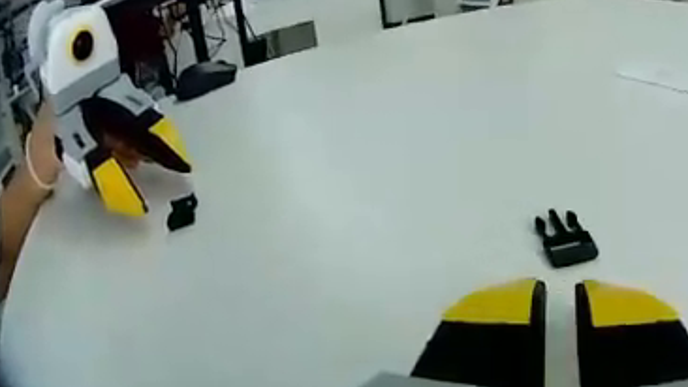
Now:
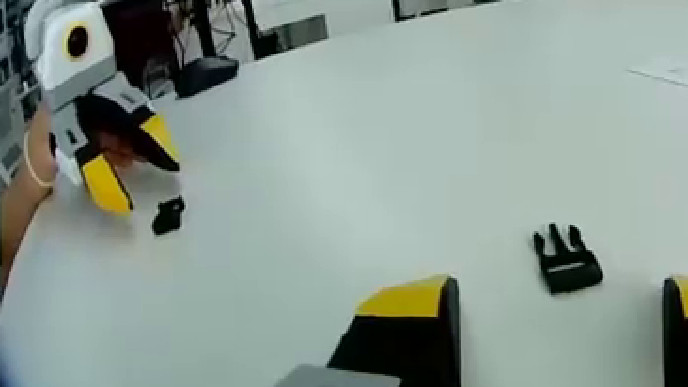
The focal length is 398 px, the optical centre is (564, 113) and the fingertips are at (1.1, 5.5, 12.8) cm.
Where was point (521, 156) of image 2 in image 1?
[520, 153]
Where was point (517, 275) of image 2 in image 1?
[521, 254]
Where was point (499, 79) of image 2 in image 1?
[496, 85]
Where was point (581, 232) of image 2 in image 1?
[577, 215]
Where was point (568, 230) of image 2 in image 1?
[566, 214]
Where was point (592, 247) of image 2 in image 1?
[587, 229]
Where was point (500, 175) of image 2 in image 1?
[502, 170]
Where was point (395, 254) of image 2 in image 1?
[402, 248]
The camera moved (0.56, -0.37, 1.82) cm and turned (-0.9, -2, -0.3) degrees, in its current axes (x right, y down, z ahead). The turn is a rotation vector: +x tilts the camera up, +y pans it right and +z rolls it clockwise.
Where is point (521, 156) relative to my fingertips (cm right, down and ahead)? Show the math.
In image 1: (520, 153)
Lens distortion: small
With the camera's turn undone = (520, 153) rotated by (0.9, 2, 0.3) degrees = (534, 146)
Disparity in x = 534 - 521 = 13 px
Pixels from centre = 534 - 564 = -30 px
Depth = (focal length * move right - pixels from centre * move ahead) / disparity = (398 * 0.56 - (-30) * 1.82) / 13 = (222.88 - (-54.6)) / 13 = 277.48 / 13 = 21.3 cm
Right of the camera = (x - centre x) * depth / focal length = (521 - 564) * 21.3 / 398 = -2.3 cm
Down from the camera = (y - centre y) * depth / focal length = (156 - 113) * 21.3 / 398 = 2.3 cm
From the fingertips = (right, down, depth) - fingertips = (-2.3, 2.3, 21.3) - (1.1, 5.5, 12.8) = (-3.4, -3.2, 8.5) cm
Between the fingers? no
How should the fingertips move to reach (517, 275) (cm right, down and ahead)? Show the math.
In image 1: (521, 254)
Lens distortion: too large to triangulate
Estimated depth ~ 13.4 cm
Right of the camera ~ -1.7 cm
Down from the camera ~ 5.8 cm
From the fingertips = (right, down, depth) - fingertips = (-1.7, 5.8, 13.4) - (1.1, 5.5, 12.8) = (-2.8, 0.3, 0.6) cm
Between the fingers? maybe
